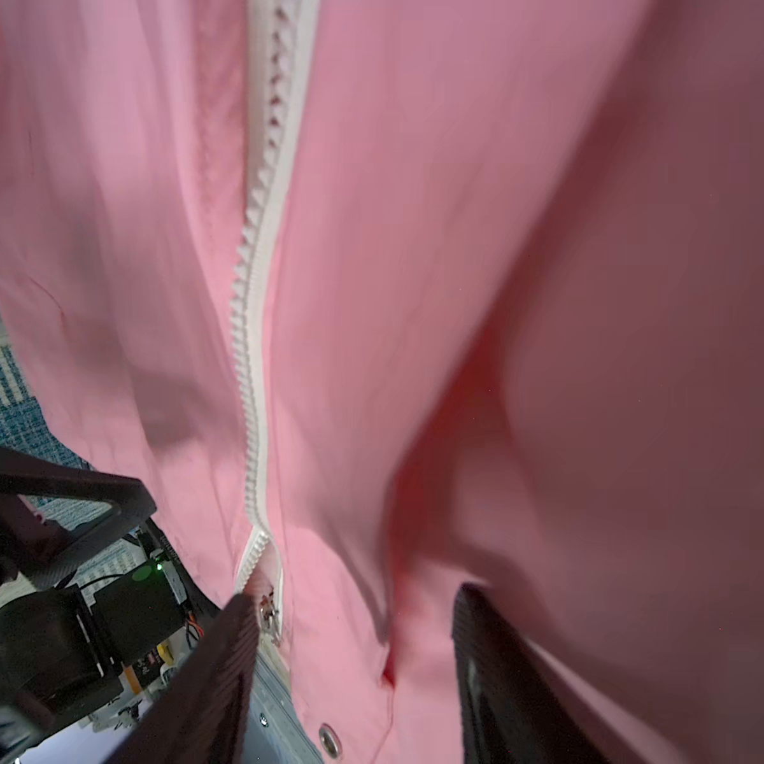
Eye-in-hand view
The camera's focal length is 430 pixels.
### Required end-effector translation to the white zipper teeth at [288, 59] (cm)? Format: JSON Use signs: + is right and down and forward.
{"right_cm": -0.8, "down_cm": -9.7, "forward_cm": 0.6}

